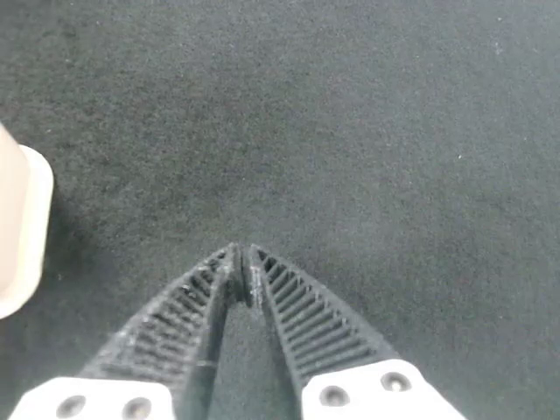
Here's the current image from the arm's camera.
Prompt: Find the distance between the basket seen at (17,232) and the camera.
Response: It's 5.8 inches away.

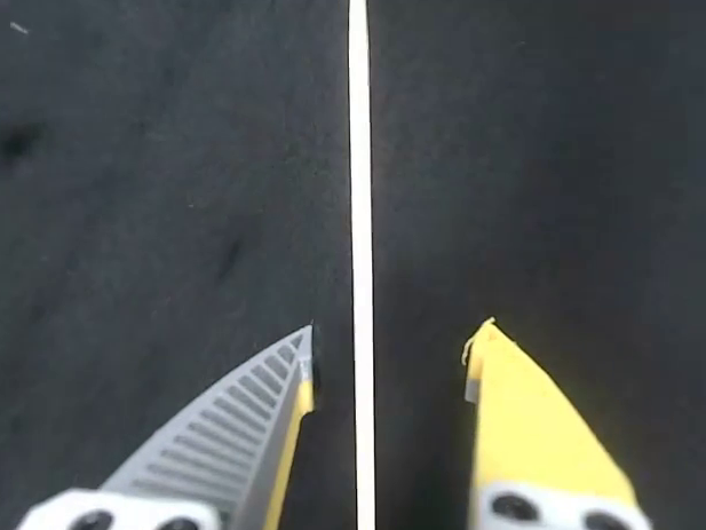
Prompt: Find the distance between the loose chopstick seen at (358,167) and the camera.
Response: It's 6.3 inches away.

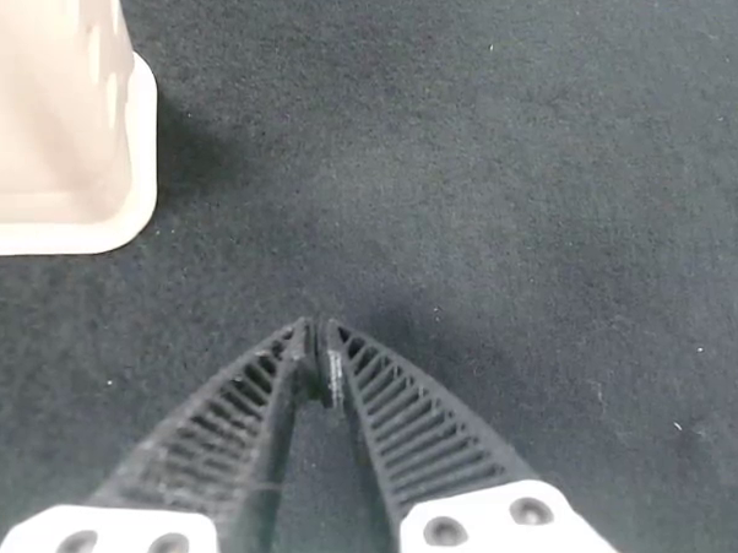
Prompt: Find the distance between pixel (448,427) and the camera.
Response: It's 3.9 inches away.

